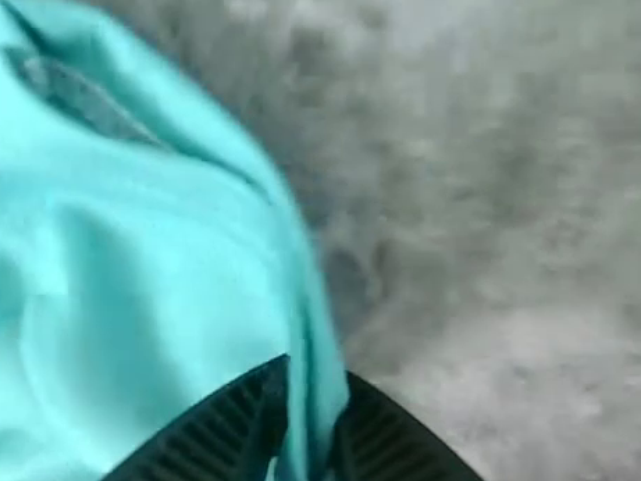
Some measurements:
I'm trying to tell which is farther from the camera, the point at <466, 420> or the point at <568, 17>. It would be the point at <466, 420>.
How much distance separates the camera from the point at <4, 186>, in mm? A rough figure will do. Estimated at 118 millimeters.
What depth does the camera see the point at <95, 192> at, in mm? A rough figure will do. Estimated at 119 millimeters.
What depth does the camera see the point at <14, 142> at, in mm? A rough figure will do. It's roughly 112 millimeters from the lens.
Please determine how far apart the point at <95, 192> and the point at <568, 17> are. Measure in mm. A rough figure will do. approx 89 millimeters
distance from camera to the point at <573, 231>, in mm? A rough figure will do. Close to 126 millimeters.
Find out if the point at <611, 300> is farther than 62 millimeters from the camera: yes
